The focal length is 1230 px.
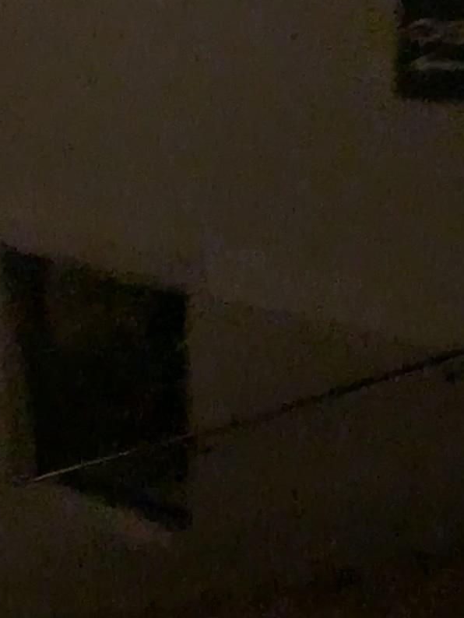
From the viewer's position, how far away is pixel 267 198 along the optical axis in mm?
4881

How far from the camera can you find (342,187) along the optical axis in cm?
464

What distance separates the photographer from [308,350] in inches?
196

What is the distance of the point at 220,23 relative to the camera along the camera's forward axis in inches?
187

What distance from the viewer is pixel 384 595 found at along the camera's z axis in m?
4.58

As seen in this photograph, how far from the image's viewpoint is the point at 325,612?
4.60 m

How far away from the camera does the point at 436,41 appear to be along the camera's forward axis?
4232mm

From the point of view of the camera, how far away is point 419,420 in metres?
4.74
